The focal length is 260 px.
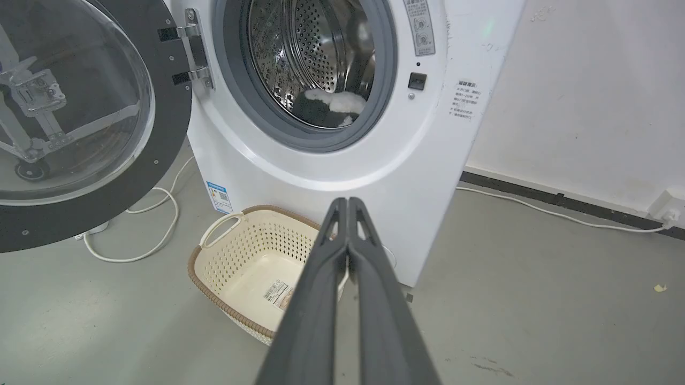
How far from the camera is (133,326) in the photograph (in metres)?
0.550

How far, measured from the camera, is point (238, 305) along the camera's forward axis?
591 millimetres

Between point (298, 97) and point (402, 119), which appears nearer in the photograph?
point (402, 119)

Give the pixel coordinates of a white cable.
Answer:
[547, 212]

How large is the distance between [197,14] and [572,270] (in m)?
1.063

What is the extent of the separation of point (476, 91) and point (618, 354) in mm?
678

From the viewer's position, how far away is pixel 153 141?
0.455m

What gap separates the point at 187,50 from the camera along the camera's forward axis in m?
0.473

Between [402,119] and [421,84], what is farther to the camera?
[402,119]

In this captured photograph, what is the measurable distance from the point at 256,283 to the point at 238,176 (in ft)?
0.870

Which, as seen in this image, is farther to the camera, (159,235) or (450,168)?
(159,235)

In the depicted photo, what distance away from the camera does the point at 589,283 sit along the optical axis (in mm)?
661

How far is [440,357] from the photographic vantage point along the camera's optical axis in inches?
20.55

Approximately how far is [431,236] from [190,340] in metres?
0.536

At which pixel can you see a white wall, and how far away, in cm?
(589, 81), 67.4 cm

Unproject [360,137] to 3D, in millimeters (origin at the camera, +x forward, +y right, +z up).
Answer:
(462, 34, 94)

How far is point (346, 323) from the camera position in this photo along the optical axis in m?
0.543

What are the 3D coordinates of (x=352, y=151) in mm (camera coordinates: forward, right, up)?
(483, 21, 73)

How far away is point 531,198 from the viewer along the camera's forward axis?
909mm
